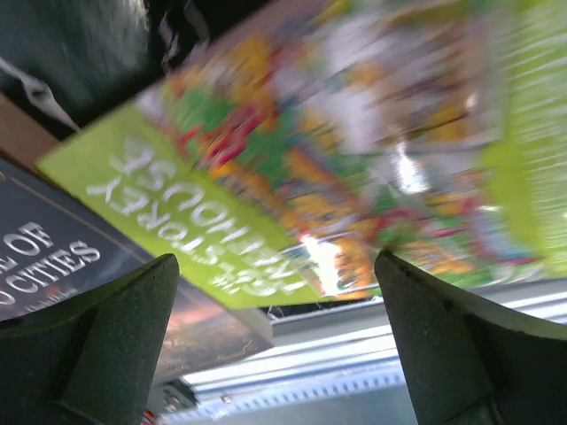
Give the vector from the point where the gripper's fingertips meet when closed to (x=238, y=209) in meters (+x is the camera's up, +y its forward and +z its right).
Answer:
(0.022, -0.016, -0.016)

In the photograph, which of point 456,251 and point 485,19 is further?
point 456,251

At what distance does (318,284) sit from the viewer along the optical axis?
0.167 m

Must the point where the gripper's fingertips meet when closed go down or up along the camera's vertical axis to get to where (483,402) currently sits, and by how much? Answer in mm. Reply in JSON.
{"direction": "down", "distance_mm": 21}

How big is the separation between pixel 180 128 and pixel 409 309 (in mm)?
96

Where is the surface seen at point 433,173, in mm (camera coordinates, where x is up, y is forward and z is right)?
(15, 121, 52)

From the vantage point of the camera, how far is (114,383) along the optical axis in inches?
3.63

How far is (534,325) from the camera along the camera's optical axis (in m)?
0.072

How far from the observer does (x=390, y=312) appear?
0.445 ft

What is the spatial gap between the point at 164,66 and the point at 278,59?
0.066m

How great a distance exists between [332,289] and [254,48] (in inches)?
4.68

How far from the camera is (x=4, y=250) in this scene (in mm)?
166

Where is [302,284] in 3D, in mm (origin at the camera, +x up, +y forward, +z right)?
(-33, 168, 9)

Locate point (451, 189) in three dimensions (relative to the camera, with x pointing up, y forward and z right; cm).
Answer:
(0.9, 12.5, 6.1)

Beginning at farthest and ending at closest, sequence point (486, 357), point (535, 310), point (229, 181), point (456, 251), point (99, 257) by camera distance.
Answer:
1. point (535, 310)
2. point (99, 257)
3. point (456, 251)
4. point (229, 181)
5. point (486, 357)

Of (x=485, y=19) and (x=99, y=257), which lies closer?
(x=485, y=19)

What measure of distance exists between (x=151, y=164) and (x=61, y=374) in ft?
0.240

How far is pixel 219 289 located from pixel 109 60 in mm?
115

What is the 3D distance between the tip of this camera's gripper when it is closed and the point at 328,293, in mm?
39

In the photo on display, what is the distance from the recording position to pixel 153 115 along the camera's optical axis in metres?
0.109

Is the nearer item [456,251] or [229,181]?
[229,181]

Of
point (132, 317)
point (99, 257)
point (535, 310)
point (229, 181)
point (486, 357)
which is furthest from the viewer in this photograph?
point (535, 310)

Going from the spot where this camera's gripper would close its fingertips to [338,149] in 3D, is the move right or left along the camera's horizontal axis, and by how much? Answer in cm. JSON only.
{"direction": "right", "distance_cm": 2.0}

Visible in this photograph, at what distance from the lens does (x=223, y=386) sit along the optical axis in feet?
1.121

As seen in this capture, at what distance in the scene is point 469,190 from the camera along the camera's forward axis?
0.124m

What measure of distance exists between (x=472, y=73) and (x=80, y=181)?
14.2 centimetres

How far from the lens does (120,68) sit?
0.444ft
